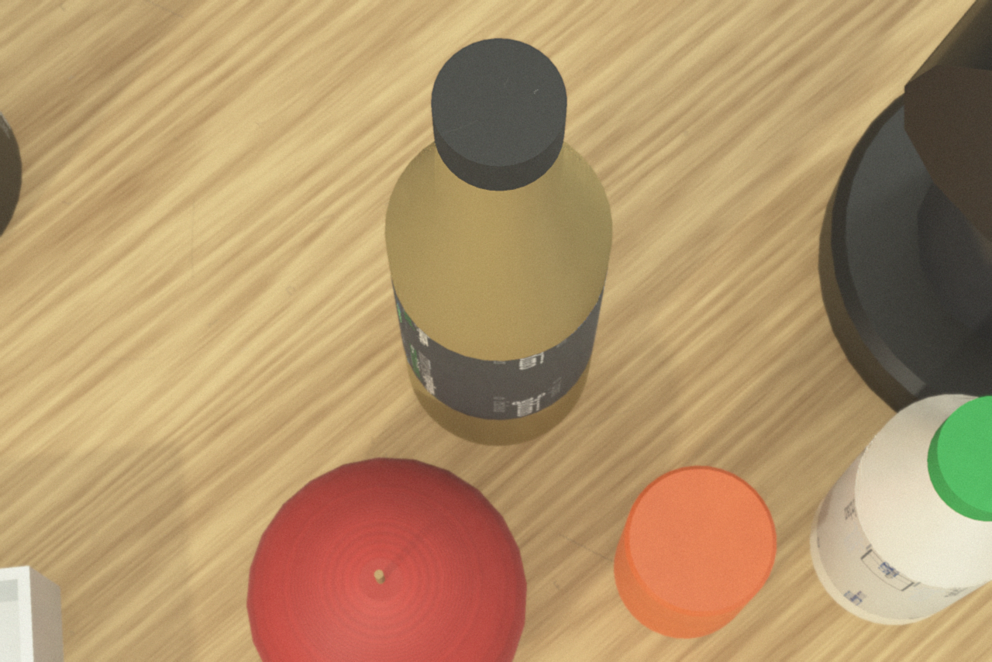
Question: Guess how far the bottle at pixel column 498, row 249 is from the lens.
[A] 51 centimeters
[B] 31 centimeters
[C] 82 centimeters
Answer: [A] 51 centimeters

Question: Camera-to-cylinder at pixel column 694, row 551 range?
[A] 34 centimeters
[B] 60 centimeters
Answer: [B] 60 centimeters

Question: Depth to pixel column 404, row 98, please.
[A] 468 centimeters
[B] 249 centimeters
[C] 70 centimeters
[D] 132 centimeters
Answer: [C] 70 centimeters

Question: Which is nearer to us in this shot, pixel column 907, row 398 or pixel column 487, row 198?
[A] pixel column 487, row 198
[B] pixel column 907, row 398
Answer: [A] pixel column 487, row 198

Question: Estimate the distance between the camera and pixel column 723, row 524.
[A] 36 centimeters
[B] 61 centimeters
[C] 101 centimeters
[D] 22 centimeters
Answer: [B] 61 centimeters

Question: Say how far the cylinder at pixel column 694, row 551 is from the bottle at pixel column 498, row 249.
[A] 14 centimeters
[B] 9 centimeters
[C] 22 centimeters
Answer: [A] 14 centimeters

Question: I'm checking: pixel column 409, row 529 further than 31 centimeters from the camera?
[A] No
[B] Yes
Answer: [B] Yes

